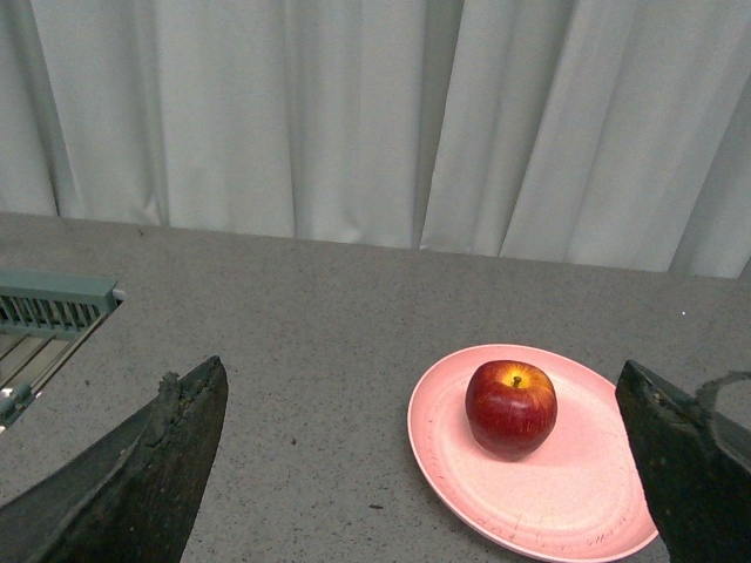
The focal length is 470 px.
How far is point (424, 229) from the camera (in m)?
0.73
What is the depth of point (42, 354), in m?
0.56
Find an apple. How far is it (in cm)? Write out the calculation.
Location: (511, 406)
Edge pixels: (511, 360), (511, 456)
Span in the image = 456 - 360 = 96 px
Real span ≈ 8.2 cm
Distance from the camera = focal length · real span / span in the image = 470 · 8.2 / 96 = 40.1 cm
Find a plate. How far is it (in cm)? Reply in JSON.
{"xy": [563, 499], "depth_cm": 38.6}
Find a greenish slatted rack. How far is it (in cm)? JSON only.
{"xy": [47, 318], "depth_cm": 60.8}
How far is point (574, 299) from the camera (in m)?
0.65
